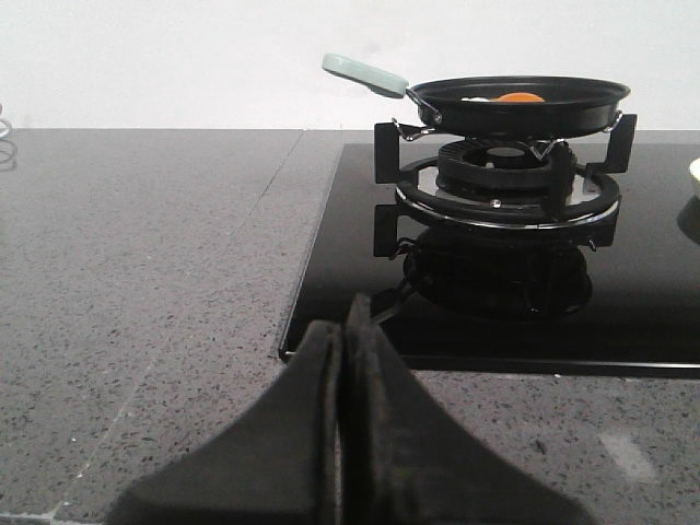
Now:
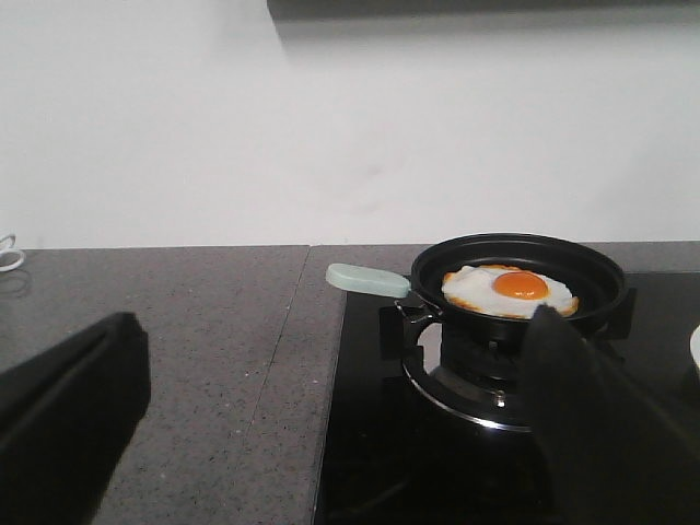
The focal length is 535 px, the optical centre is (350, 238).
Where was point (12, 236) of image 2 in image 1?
[0, 106]
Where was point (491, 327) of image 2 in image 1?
[492, 118]
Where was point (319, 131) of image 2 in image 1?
[316, 1]
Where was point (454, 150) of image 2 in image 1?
[454, 25]
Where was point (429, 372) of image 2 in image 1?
[423, 191]
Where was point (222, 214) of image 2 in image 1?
[215, 94]
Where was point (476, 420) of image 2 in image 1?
[473, 222]
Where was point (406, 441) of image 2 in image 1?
[399, 236]
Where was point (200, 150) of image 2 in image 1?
[193, 20]
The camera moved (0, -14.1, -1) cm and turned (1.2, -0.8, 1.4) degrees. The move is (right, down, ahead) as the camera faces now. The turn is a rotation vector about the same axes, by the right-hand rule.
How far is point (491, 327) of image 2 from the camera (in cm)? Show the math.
Same point in image 1: (492, 118)
Lens distortion: small
With the camera's turn undone = (492, 118) rotated by (-1.2, 0.8, -1.4) degrees = (497, 126)
Disparity in y = 126 − 327 = -201 px
Pixels from centre = 126 − 238 = -112 px
Depth = (focal length × move down − pixels from centre × move ahead) ÷ disparity = (535 × (-14.1) − (-112) × (-1)) ÷ (-201) = (-7543.5 − 112) ÷ (-201) = -7655.5 ÷ (-201) = 38.1 cm
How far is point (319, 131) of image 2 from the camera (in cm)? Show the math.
Same point in image 1: (316, 1)
Lens distortion: small
With the camera's turn undone = (316, 1) rotated by (-1.2, 0.8, -1.4) degrees = (318, 15)
Disparity in y = 15 − 131 = -116 px
Pixels from centre = 15 − 238 = -223 px
Depth = (focal length × move down − pixels from centre × move ahead) ÷ disparity = (535 × (-14.1) − (-223) × (-1)) ÷ (-116) = (-7543.5 − 223) ÷ (-116) = -7766.5 ÷ (-116) = 67.0 cm
